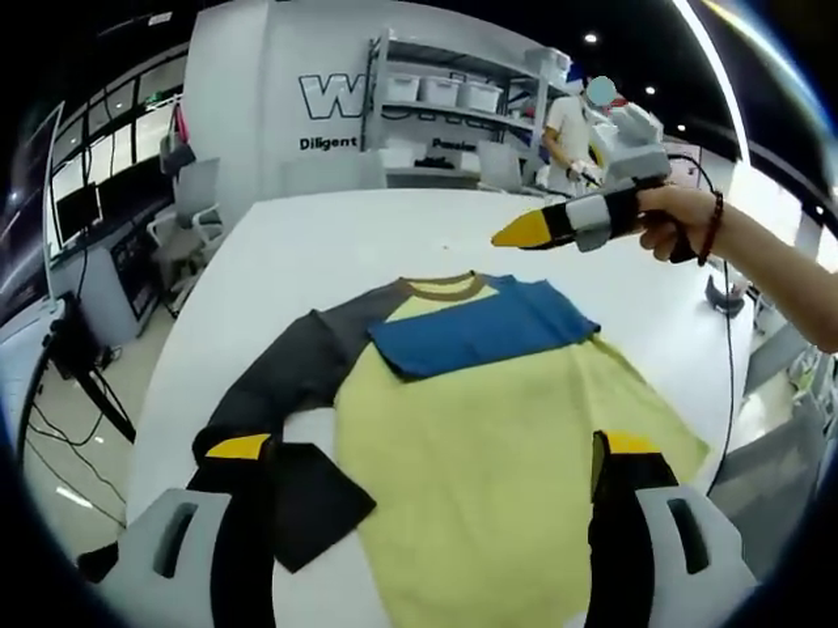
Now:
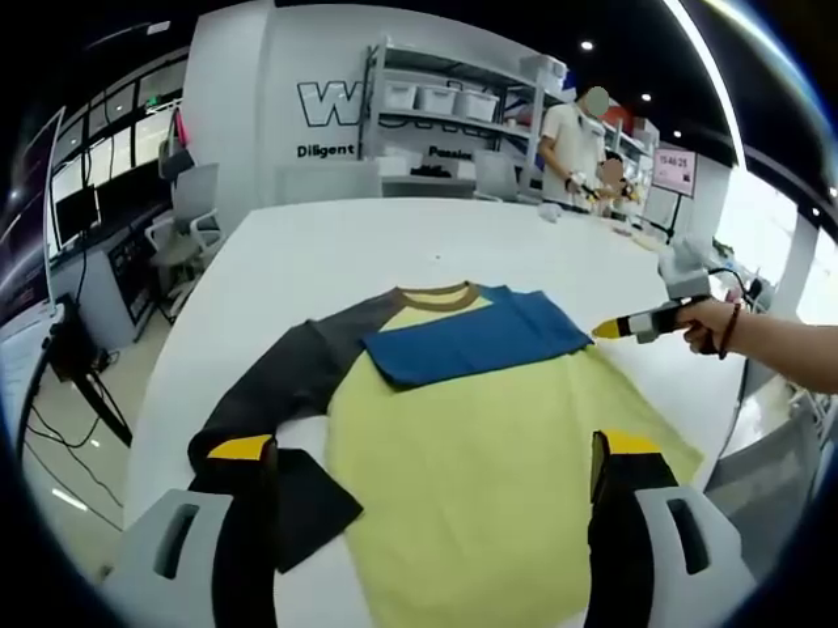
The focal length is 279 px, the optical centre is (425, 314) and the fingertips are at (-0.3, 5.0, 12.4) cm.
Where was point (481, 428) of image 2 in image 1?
[490, 419]
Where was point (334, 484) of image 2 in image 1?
[344, 478]
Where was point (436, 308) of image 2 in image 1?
[442, 297]
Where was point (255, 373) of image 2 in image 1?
[261, 365]
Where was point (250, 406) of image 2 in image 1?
[257, 398]
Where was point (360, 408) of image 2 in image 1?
[368, 401]
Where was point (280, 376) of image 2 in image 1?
[287, 367]
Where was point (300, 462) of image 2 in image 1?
[309, 456]
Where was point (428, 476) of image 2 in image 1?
[440, 469]
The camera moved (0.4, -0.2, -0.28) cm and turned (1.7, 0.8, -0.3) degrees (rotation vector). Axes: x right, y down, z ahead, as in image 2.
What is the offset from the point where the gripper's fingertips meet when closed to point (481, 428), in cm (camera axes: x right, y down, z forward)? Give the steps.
Match in image 1: (490, 419)
Lens distortion: small
Corrected for the turn = (490, 419) rotated by (-1.7, -0.8, 0.3) degrees = (486, 429)
Shift in x = 486 - 481 = 5 px, too small to triangulate
Estimated depth ≈ 23.1 cm
Right of the camera ≈ 5.0 cm
Down from the camera ≈ 10.2 cm
From the fingertips = (right, down, depth) - fingertips = (5.0, 10.2, 23.1) - (-0.3, 5.0, 12.4) = (5.3, 5.2, 10.7) cm
Between the fingers? no
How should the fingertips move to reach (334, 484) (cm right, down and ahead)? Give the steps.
Match in image 1: (344, 478)
Lens distortion: too large to triangulate
Estimated depth ≈ 17.1 cm
Right of the camera ≈ -6.8 cm
Down from the camera ≈ 12.7 cm
From the fingertips = (right, down, depth) - fingertips = (-6.8, 12.7, 17.1) - (-0.3, 5.0, 12.4) = (-6.5, 7.7, 4.7) cm
Between the fingers? no
